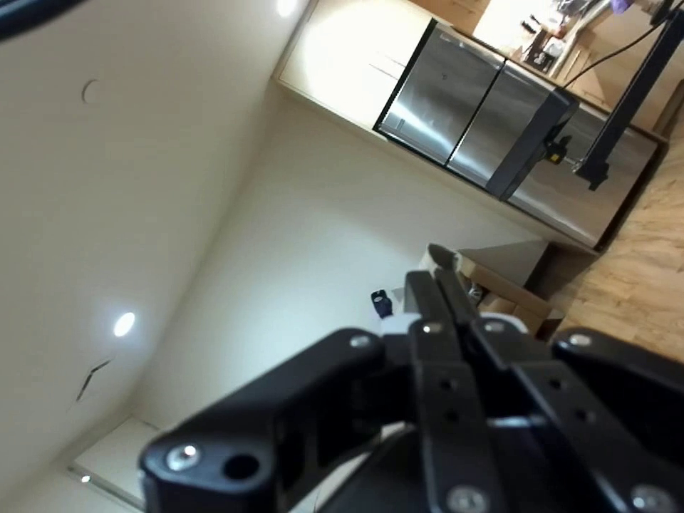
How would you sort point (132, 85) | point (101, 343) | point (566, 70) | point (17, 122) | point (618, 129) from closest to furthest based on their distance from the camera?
point (618, 129) < point (17, 122) < point (132, 85) < point (101, 343) < point (566, 70)

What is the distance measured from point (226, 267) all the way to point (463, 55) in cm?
245.4

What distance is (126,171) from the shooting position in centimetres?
258.3

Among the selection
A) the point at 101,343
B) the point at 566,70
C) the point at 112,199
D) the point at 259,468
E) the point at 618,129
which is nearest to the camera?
the point at 259,468

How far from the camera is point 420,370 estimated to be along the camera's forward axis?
10.4cm

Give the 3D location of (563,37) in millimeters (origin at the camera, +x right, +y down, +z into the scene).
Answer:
(1559, -1545, 3689)

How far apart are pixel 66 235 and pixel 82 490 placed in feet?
8.092

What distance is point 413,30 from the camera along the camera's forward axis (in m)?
3.684

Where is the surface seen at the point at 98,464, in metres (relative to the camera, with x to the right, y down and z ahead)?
(-1.901, 1.631, 4.085)

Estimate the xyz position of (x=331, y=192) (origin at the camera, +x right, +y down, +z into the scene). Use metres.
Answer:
(-0.084, -0.527, 4.272)

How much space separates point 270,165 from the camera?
4.270m

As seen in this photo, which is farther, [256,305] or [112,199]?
[256,305]

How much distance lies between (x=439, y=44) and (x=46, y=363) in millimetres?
3123

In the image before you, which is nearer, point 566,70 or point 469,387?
point 469,387

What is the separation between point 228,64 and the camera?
3020mm

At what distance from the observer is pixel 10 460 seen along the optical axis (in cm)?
296.4

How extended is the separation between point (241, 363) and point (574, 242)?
279.9cm

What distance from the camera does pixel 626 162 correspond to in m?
3.551

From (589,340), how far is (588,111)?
152.32 inches

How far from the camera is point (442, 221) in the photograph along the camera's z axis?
13.907ft

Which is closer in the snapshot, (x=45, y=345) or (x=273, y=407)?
(x=273, y=407)

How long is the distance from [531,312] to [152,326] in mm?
2738

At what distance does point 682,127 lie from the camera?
3333 millimetres
